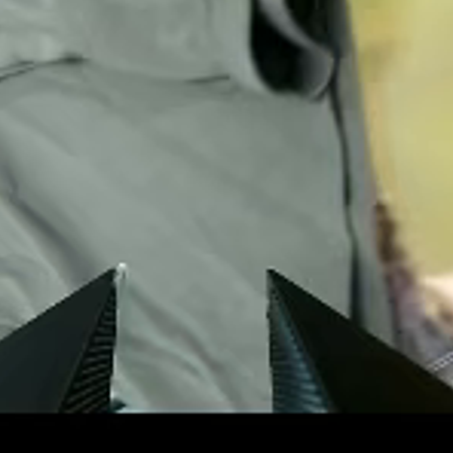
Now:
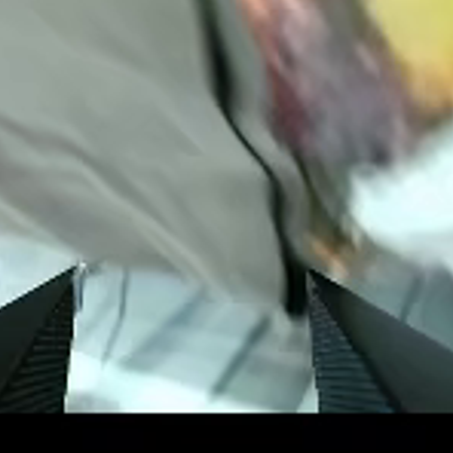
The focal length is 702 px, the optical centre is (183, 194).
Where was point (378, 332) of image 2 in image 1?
on the gripper
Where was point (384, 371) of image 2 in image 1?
on the gripper
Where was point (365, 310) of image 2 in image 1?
on the gripper
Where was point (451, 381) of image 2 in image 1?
on the gripper
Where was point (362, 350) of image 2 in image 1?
on the gripper
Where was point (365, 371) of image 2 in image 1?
on the gripper
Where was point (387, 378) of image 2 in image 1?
on the gripper
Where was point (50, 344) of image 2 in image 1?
on the gripper
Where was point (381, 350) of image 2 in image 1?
on the gripper
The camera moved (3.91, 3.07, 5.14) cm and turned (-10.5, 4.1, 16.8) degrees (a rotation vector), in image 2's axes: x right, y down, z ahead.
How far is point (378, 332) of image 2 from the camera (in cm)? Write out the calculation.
In image 1: it moves with the camera, so can't triangulate
Depth ≈ 15.4 cm
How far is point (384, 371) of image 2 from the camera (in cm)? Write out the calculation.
In image 1: it moves with the camera, so can't triangulate
Depth ≈ 14.2 cm
